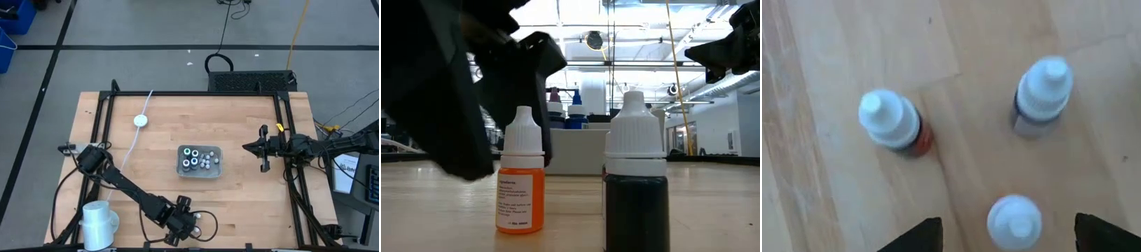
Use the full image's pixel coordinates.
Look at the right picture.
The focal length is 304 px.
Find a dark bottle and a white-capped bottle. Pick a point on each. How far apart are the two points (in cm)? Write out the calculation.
Dark bottle: pixel (1042, 96), depth ≈ 9.2 cm
White-capped bottle: pixel (1014, 223), depth ≈ 8.4 cm
Offset across the image ≈ 3.8 cm
Depth offset = 9.2 − 8.4 = 0.8 cm
Distance = √(offset across the image² + depth offset²) = √(3.8² + 0.8²) = 3.9 cm
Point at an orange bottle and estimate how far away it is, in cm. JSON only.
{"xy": [893, 122], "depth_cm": 9.3}
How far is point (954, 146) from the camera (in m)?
0.132
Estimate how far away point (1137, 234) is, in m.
0.126
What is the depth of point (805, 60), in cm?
13.7
